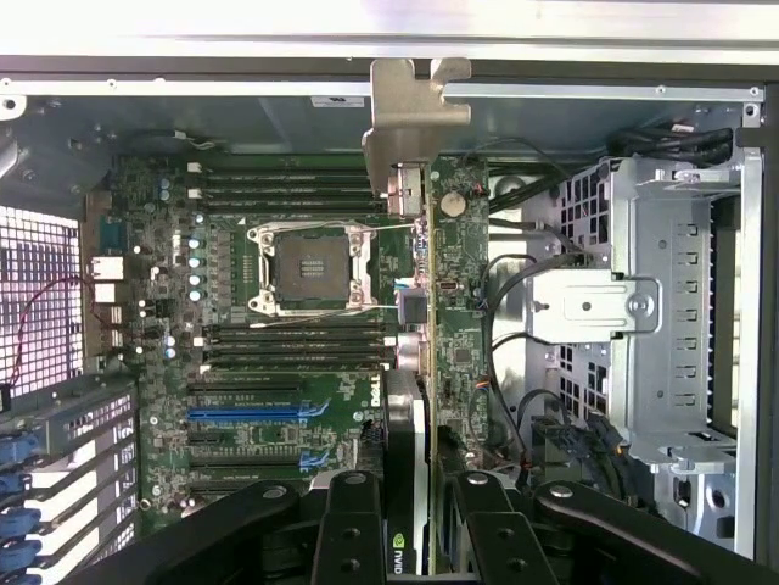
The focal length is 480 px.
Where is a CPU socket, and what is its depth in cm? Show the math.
Position in the image: (312, 261)
Endpoints: (260, 269), (367, 267)
Size in the image = √((367 - 260)² + (269 - 267)²) = 107 px
Physical size ≈ 8.5 cm
Distance from the camera = focal length × physical size / size in the image = 480 × 8.5 / 107 = 38.1 cm
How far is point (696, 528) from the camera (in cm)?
30.2
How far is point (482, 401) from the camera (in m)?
0.40
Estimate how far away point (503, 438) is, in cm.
40.1
